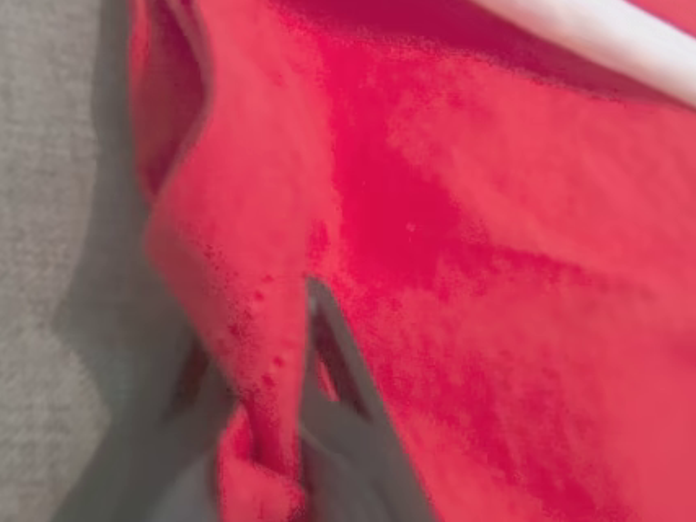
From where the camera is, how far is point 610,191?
0.418 feet

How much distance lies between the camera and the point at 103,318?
101 mm

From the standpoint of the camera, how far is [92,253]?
0.339 ft

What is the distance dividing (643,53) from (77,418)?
99mm

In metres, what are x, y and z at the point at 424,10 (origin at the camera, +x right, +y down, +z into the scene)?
(0.012, -0.039, 0.124)

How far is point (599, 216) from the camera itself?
0.410ft

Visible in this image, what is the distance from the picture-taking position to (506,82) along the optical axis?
0.127 meters

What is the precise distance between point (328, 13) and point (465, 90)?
0.95 inches

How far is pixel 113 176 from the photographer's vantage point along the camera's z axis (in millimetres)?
110

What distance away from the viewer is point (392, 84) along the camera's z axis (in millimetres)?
123

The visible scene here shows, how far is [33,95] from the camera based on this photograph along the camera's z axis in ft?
0.351

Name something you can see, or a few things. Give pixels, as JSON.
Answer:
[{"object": "red cloth", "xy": [541, 304]}]

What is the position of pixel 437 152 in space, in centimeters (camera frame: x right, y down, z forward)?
(1.3, -1.6, 11.9)
